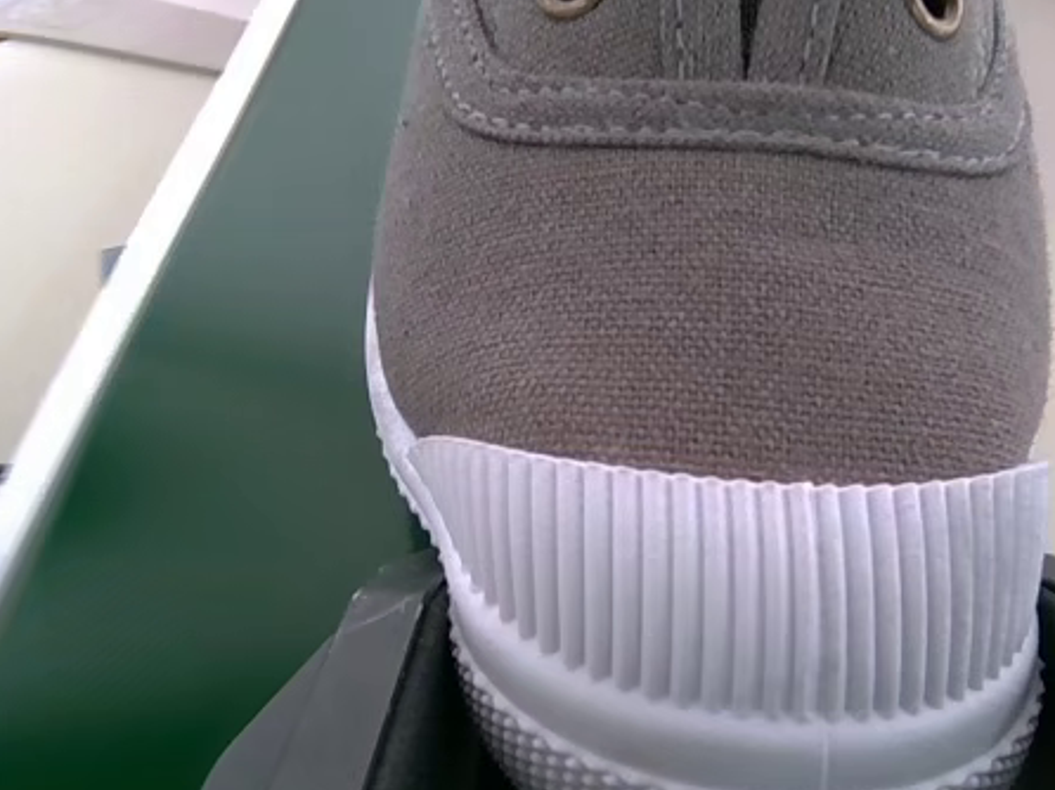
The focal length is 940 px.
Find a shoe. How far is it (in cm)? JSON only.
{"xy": [710, 320], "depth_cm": 7.1}
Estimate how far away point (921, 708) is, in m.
0.068
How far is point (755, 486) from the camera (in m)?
0.067
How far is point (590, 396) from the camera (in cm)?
7.1
